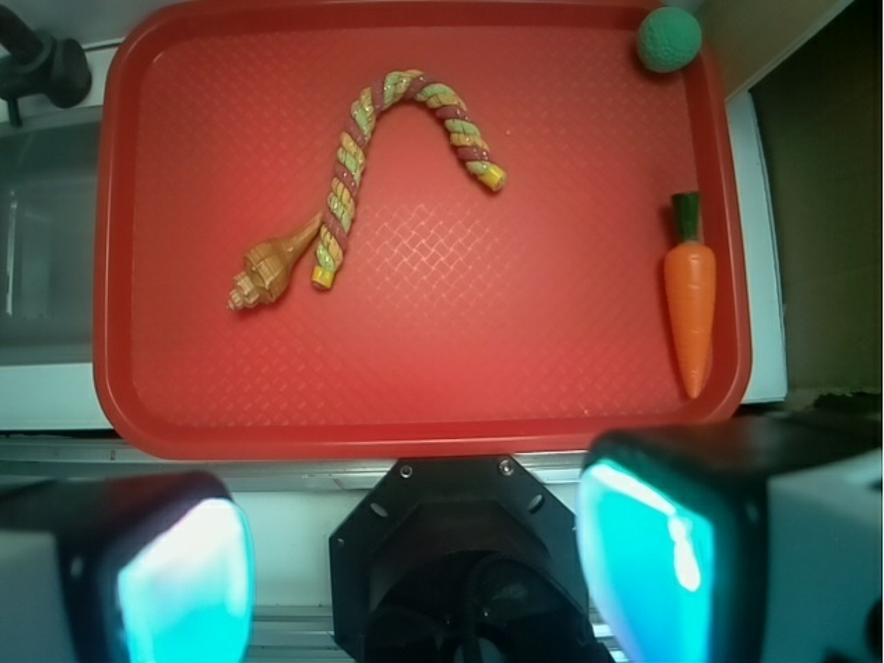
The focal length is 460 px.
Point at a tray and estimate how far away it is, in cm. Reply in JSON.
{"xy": [415, 415], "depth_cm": 28.9}
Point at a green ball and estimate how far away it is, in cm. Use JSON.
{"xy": [670, 37], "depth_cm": 27.3}
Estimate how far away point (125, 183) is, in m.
0.29
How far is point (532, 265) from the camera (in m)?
0.30
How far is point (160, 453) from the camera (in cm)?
27.3
